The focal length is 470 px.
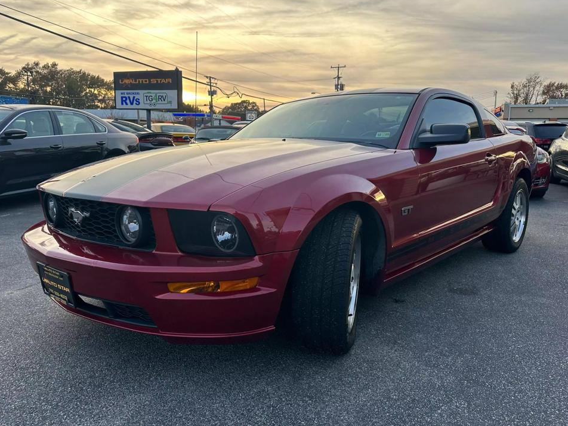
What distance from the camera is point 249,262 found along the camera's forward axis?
6.15 ft

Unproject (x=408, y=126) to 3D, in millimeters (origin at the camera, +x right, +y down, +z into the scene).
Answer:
(793, -550, 2957)

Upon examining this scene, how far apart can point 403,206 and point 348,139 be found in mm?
618

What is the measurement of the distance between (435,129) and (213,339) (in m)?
1.81

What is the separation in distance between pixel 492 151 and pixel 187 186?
2.78 metres

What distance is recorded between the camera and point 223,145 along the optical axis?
303 cm

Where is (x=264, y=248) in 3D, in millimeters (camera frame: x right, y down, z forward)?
(-79, 145, 1902)

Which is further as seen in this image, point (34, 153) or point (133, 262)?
point (34, 153)

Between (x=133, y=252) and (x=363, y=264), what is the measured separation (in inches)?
50.3

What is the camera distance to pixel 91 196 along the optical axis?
2090 millimetres

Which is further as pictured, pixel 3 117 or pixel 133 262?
pixel 3 117

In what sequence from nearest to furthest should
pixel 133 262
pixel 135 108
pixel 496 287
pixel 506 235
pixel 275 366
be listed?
pixel 133 262 < pixel 275 366 < pixel 496 287 < pixel 506 235 < pixel 135 108

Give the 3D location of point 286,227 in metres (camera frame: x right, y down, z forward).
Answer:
(0.01, 0.06, 1.96)

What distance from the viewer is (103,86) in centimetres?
7523

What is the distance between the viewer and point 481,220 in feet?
12.0

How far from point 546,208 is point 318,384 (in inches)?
239

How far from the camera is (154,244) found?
1.98 m

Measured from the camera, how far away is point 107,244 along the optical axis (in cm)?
207

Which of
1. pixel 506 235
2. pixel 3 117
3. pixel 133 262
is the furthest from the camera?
pixel 3 117

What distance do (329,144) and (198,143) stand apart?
1.02m

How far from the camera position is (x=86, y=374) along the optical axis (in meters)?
2.17

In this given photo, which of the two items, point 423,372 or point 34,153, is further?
point 34,153

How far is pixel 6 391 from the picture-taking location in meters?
2.04
